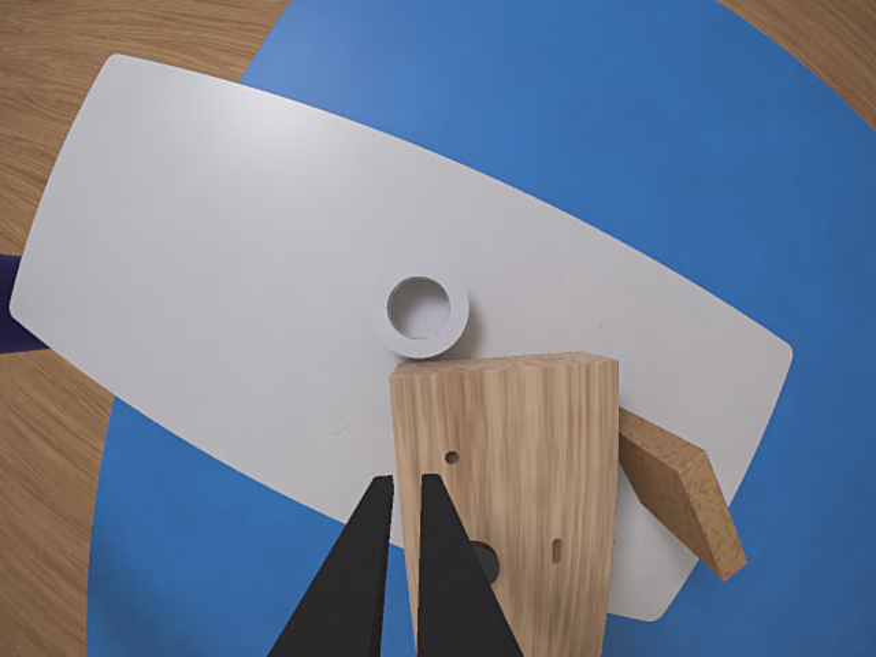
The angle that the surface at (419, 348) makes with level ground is 0 degrees.
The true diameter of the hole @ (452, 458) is 0.006 m.
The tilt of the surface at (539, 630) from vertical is 90 degrees.
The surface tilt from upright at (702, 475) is 90 degrees.
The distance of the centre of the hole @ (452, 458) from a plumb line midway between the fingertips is 0.023 m.
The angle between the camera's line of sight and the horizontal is 88 degrees.
